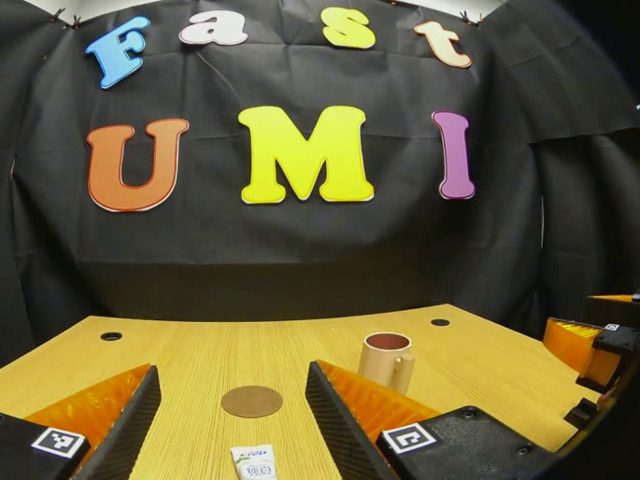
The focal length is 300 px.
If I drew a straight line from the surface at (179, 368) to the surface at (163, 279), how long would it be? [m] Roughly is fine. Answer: approximately 0.31 metres
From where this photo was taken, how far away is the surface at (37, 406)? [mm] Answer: approximately 208 millimetres
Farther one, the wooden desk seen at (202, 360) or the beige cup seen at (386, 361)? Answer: the wooden desk
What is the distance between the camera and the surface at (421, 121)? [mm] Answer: approximately 795 millimetres
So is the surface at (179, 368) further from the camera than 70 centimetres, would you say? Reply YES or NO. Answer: NO
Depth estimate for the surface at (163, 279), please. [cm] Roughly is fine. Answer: approximately 66 centimetres
